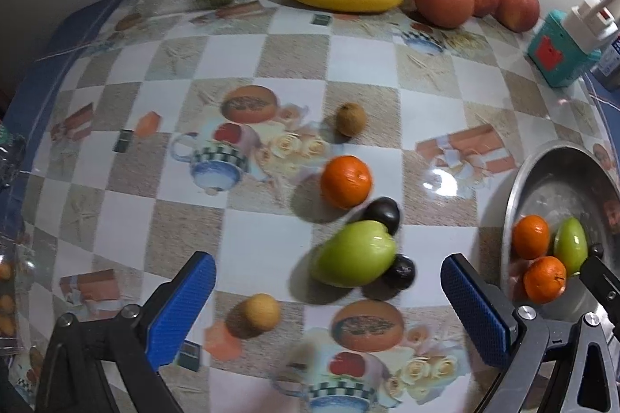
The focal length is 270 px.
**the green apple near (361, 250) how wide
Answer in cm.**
About 5.0 centimeters.

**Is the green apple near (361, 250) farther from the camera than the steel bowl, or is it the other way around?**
The steel bowl.

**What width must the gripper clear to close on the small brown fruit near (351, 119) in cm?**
About 2.3 centimeters.

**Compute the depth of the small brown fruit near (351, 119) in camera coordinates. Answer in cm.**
About 19.8 centimeters.

